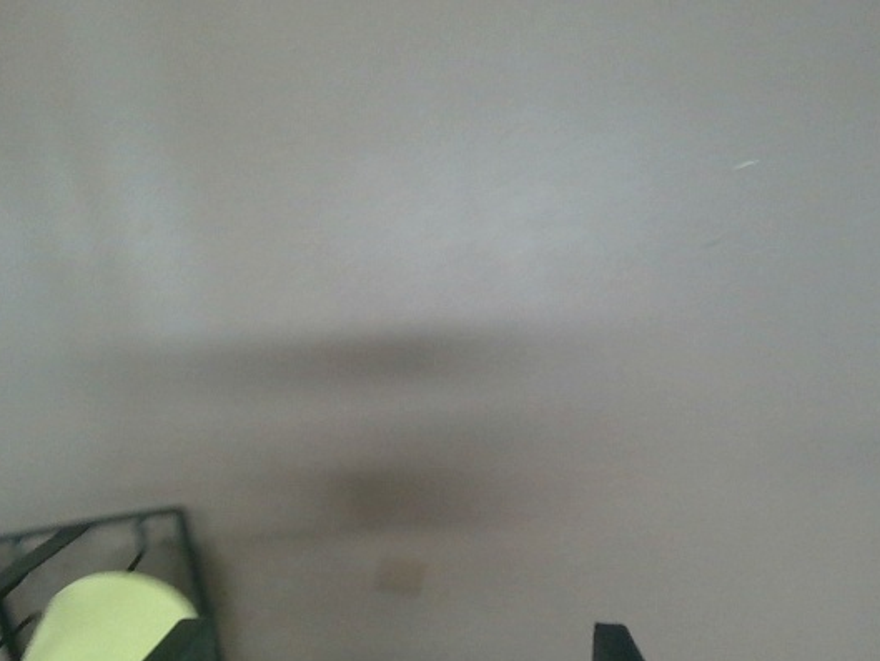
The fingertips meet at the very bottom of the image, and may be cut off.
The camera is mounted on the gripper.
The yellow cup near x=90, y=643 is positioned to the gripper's left.
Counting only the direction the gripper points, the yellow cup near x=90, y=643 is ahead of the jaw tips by 0.13 m.
